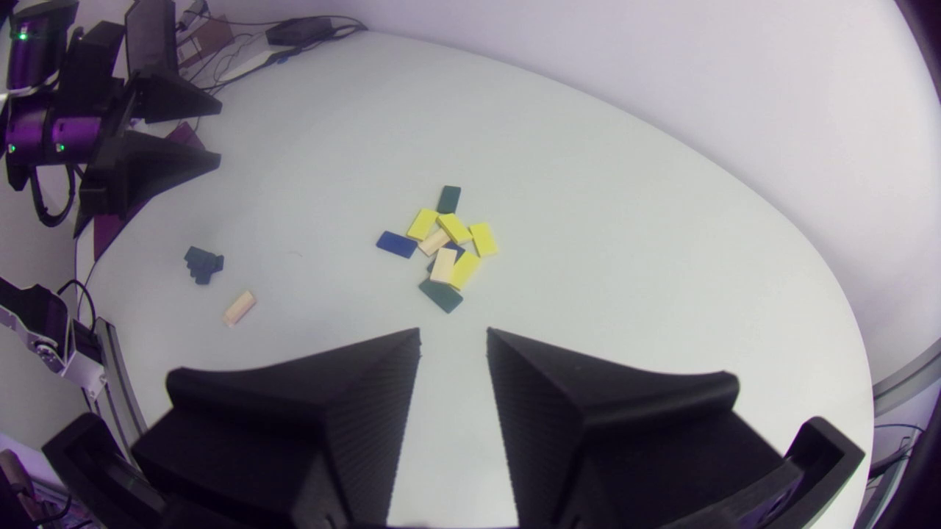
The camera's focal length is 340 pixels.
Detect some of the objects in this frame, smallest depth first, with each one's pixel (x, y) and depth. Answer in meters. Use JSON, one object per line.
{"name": "beige wooden block", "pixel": [246, 300], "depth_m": 0.320}
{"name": "dark green block", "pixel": [443, 295], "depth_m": 0.329}
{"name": "beige wooden block", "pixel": [441, 272], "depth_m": 0.339}
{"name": "yellow block", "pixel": [468, 262], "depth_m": 0.349}
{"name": "yellow block", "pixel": [484, 244], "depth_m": 0.362}
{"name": "blue block", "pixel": [404, 247], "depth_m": 0.363}
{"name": "beige wooden block", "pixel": [431, 244], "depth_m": 0.365}
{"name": "yellow block", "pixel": [458, 233], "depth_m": 0.366}
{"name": "yellow block", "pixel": [420, 229], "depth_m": 0.375}
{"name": "dark green block", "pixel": [450, 195], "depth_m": 0.403}
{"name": "black power adapter", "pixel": [303, 32], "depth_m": 0.741}

